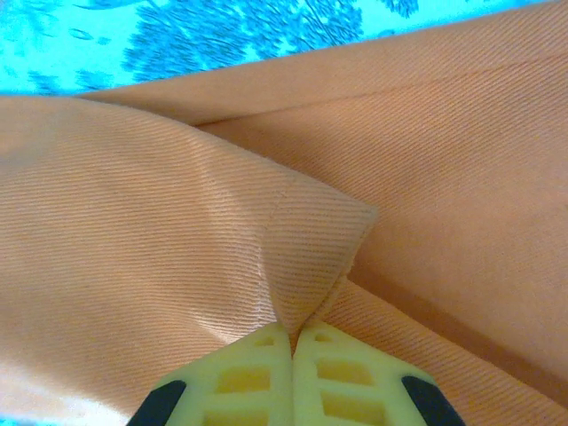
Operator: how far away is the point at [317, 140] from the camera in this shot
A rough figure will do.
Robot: 12 centimetres
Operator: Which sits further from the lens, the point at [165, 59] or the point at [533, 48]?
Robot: the point at [165, 59]
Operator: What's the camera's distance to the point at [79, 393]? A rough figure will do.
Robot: 13 centimetres
